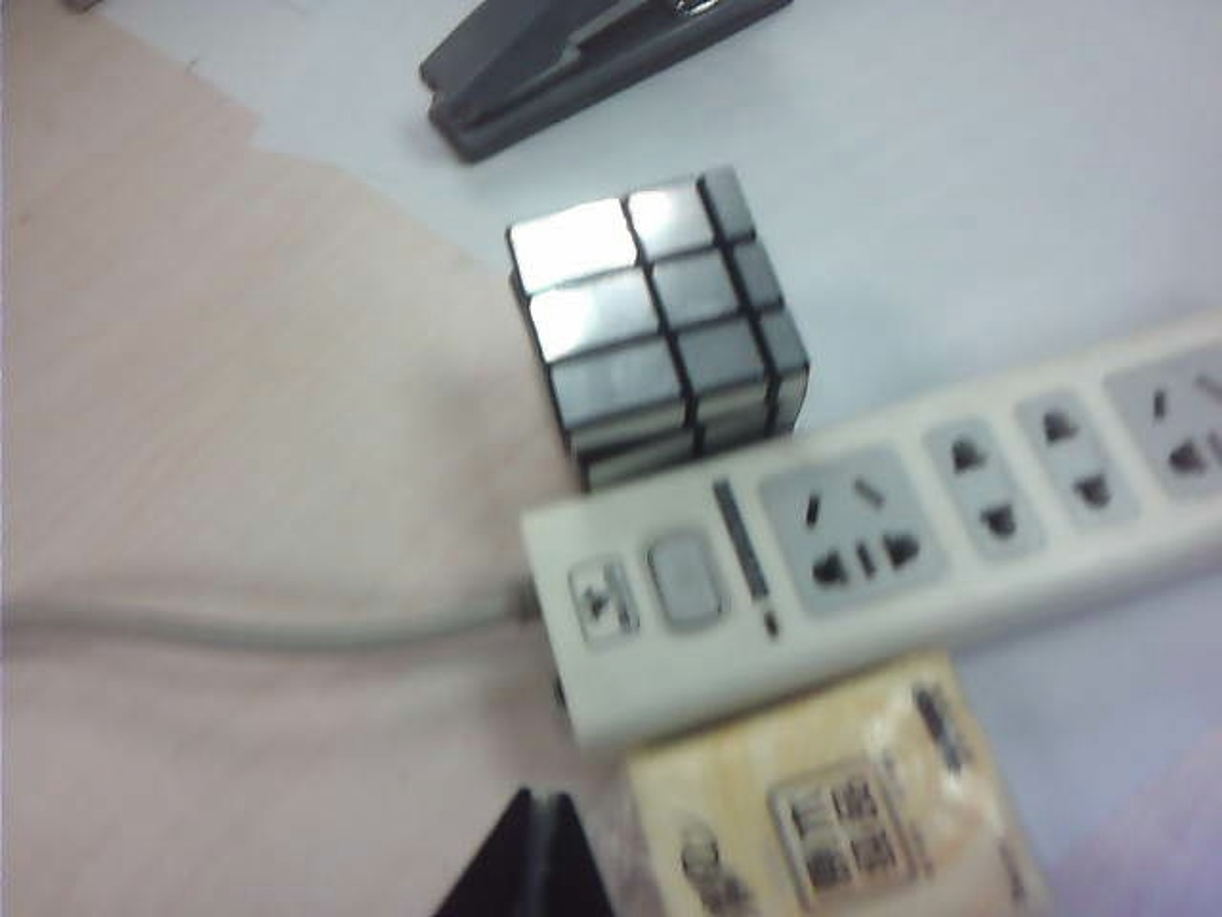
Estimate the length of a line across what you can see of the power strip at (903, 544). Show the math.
Physical size ~ 5.4 cm
Opposite edges: (866, 417), (933, 644)
Apparent size = sqrt((933 - 866)**2 + (644 - 417)**2) = 237 px
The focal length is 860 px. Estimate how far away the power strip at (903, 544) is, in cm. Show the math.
Distance from the camera = focal length * physical size / apparent size = 860 * 5.4 / 237 = 19.6 cm
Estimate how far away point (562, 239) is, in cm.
20.5
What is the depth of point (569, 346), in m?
0.193
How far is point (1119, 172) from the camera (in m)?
0.277
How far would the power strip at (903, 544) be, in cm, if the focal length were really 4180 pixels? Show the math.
Distance from the camera = focal length * physical size / apparent size = 4180 * 5.4 / 237 = 95.2 cm
